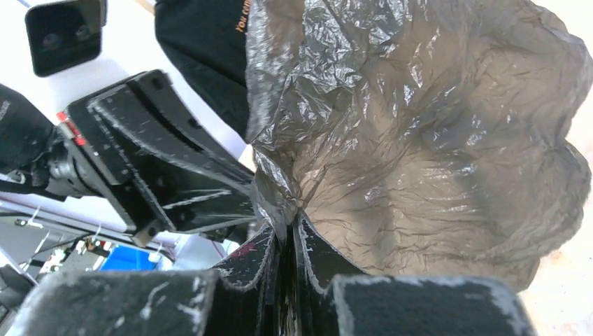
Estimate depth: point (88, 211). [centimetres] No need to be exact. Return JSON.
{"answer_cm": 78}
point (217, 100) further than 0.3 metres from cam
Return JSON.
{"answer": true}
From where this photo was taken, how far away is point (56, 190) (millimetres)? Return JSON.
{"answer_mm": 234}
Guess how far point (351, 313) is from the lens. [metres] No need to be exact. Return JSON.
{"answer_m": 0.03}
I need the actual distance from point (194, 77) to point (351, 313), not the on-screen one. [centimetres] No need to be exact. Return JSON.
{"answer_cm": 50}
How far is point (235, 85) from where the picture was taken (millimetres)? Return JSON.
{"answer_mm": 515}
